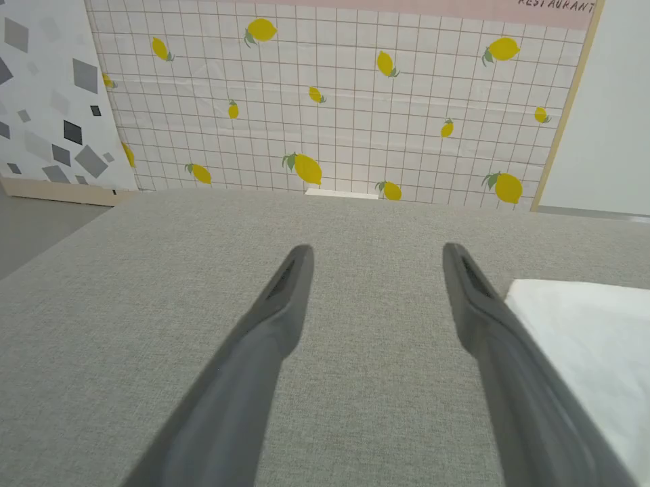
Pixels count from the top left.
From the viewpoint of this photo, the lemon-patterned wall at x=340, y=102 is 34 inches away.
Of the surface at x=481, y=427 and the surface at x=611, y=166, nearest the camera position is the surface at x=481, y=427.
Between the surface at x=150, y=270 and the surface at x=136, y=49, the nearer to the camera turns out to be the surface at x=150, y=270.
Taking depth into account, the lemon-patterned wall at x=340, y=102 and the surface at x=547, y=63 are 20 inches apart.
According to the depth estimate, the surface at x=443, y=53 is 30 inches from the camera.
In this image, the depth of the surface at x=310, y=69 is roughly 33 inches.
